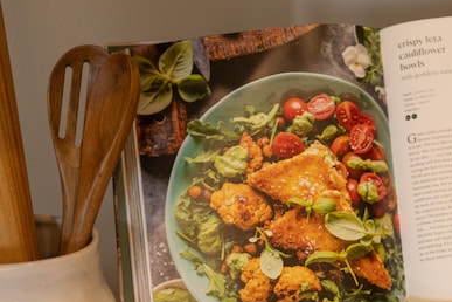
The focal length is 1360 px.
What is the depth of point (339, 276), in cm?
102.1
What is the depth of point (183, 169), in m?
1.02
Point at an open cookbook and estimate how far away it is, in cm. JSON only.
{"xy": [388, 189], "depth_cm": 104.1}
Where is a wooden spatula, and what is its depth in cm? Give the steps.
Pixel: (70, 121)
Opposite edges: (61, 252), (77, 46)
Size in the image = sqrt((77 - 61)^2 + (252 - 46)^2) = 207 px
Actual size ≈ 15.3 cm
Depth = focal length * actual size / size in the image = 1360 * 15.3 / 207 = 100.5 cm
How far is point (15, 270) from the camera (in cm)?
91.7
